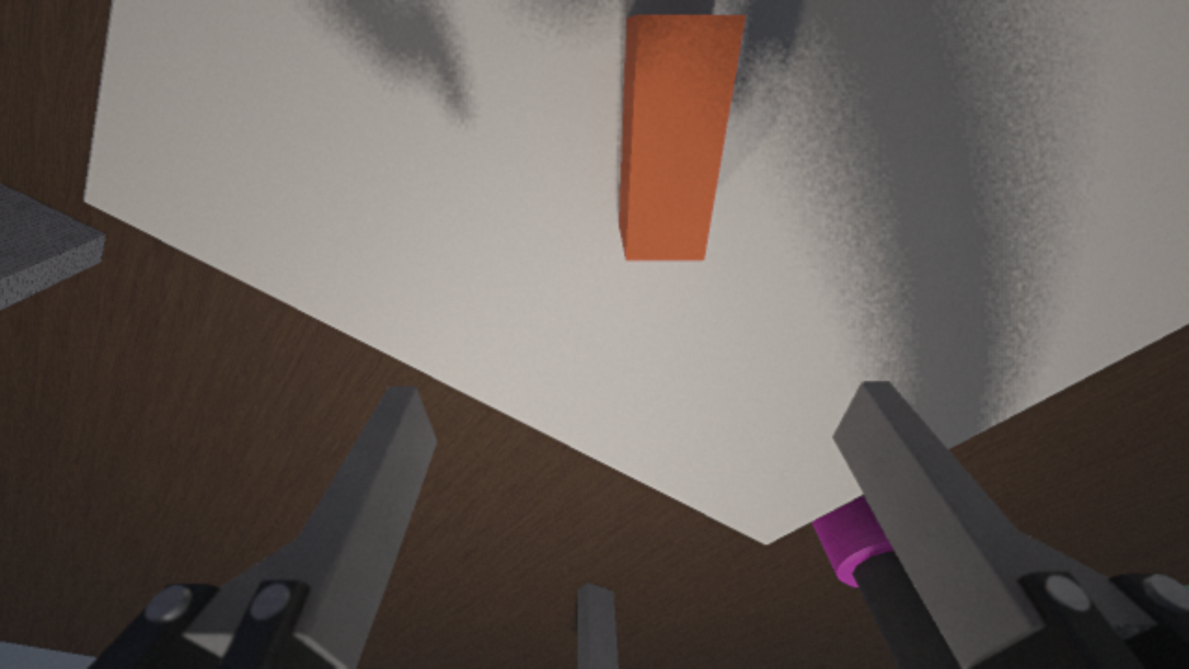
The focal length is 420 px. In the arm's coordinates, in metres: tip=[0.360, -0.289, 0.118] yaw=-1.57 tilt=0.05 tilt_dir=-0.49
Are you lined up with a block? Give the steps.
Block: pixel (675, 131)
Spot straight below the gripper: (606, 219)
Error right in the picture ≈ 0.022 m
Error up in the picture ≈ 0.048 m
Picture right, in the arm's axes = (cos(yaw), sin(yaw)) = (cos(-1.57), sin(-1.57)) = (0.001, -1.000)
Picture up, in the arm's axes = (-sin(yaw), cos(yaw)) = (1.000, 0.001)
Move = error right * picture right + error up * picture up = 0.022 * (0.001, -1.000) + 0.048 * (1.000, 0.001) = (0.048, -0.022) m
New position = tip + move = (0.360, -0.289) + (0.048, -0.022) = (0.408, -0.311) m
Distance to move = sqrt(0.048^2 + (-0.022)^2) = 0.053 m
Lined up (within 0.02 m)? 0.053 >= 0.02, so no
